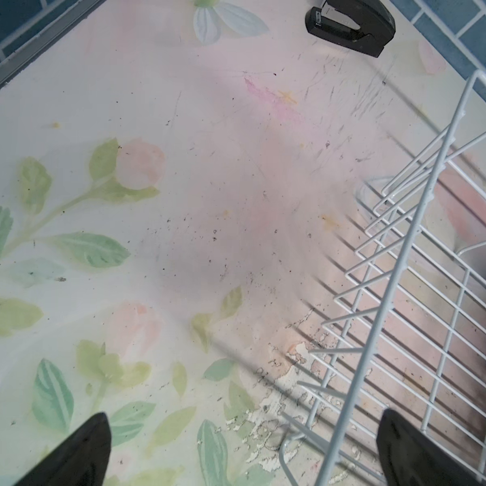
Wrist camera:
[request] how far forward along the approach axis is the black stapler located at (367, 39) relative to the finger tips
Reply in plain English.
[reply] 34.8 centimetres along the approach axis.
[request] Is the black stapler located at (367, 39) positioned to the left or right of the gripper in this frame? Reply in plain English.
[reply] Right, that's it.
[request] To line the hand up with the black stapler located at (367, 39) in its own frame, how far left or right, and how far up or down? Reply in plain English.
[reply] You'd move 15.7 centimetres to the right and 16.9 centimetres up.
